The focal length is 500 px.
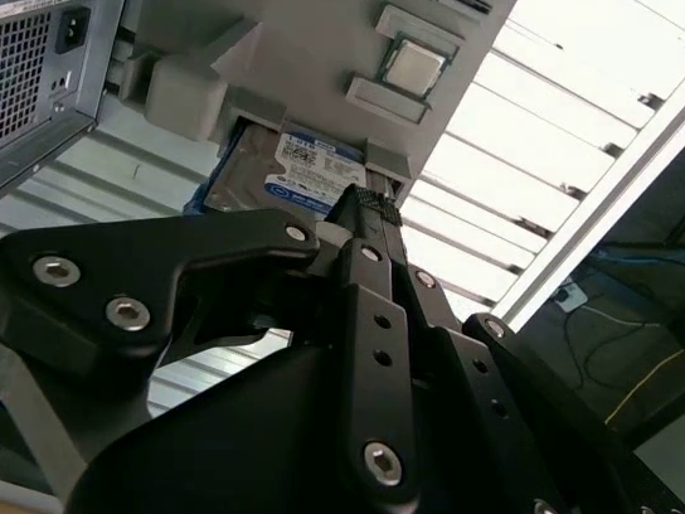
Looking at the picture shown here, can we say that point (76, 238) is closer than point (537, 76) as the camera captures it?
Yes

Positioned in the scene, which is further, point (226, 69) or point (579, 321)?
point (579, 321)

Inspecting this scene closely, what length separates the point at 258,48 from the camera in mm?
327

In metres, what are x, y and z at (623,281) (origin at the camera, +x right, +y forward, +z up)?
(0.777, 1.386, -0.067)

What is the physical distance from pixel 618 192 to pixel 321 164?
23.9cm

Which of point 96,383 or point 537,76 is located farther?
point 537,76

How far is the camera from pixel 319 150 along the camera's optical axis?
326mm

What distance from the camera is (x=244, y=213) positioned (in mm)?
110

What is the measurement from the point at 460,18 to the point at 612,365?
1.584m

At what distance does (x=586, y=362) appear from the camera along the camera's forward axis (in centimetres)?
159.0

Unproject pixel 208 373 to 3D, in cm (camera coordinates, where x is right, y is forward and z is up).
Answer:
(-13.6, 50.5, -11.8)

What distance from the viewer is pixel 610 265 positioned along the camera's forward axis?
135.6 centimetres

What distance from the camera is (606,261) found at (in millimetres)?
1348

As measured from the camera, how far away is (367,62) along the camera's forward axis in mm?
329

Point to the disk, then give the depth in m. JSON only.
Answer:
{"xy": [297, 166], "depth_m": 0.292}

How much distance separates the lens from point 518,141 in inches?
14.40

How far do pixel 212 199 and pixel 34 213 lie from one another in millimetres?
268

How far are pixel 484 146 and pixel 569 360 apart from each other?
142.3 cm
